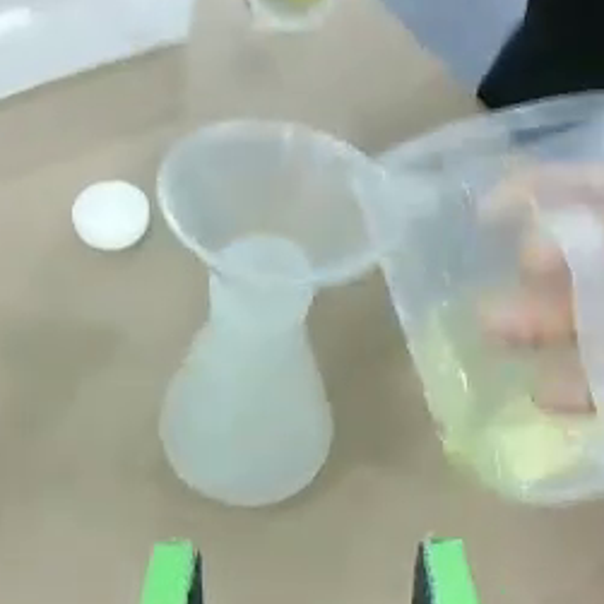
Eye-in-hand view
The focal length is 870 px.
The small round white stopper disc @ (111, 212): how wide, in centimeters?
5.3

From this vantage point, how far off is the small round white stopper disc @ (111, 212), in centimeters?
60.0

